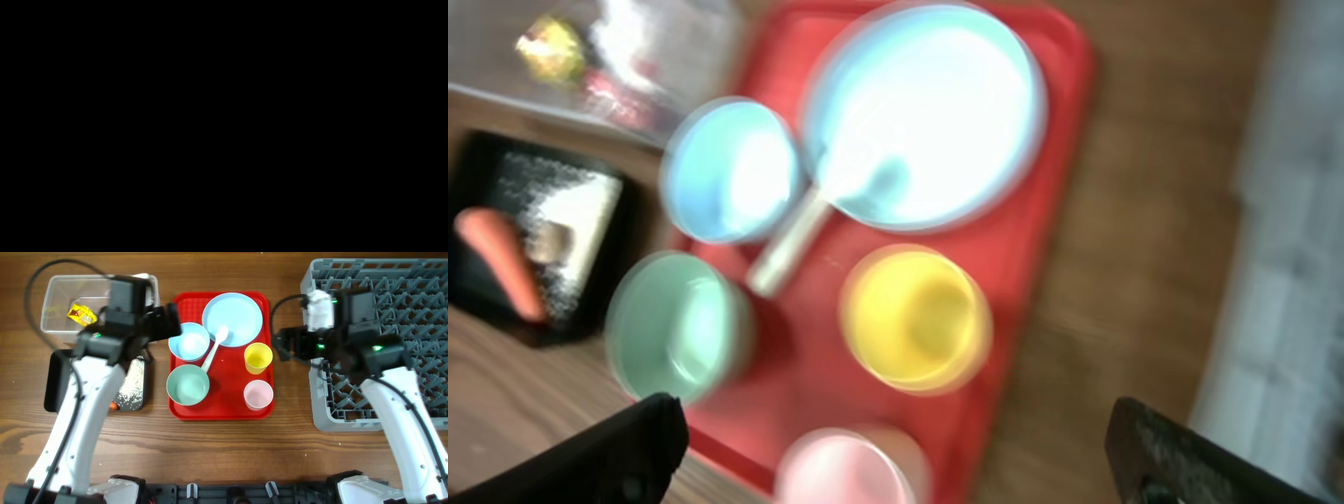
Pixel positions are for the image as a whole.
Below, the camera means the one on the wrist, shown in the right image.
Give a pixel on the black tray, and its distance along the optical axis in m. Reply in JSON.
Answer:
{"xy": [476, 156], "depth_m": 0.526}

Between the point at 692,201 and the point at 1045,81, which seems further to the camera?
the point at 692,201

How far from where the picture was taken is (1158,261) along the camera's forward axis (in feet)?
0.957

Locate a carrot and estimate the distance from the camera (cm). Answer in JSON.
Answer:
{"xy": [505, 259], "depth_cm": 47.2}

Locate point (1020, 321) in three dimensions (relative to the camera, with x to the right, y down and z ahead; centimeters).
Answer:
(8.8, 4.9, 31.2)

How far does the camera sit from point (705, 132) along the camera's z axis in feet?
1.246

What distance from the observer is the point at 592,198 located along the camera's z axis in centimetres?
47.0

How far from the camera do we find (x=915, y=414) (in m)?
0.321

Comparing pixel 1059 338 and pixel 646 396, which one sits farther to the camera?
pixel 646 396

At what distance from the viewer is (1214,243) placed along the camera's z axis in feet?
0.930

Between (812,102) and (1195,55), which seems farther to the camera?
(812,102)

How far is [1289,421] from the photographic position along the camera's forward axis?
0.177 meters

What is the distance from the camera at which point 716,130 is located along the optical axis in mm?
384

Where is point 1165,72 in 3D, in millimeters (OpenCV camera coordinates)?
(190, -124, 313)

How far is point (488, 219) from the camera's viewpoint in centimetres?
48.8

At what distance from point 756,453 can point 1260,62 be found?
453mm

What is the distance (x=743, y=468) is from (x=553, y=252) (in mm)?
291

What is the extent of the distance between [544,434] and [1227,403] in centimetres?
55.0

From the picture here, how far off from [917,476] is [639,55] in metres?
0.446
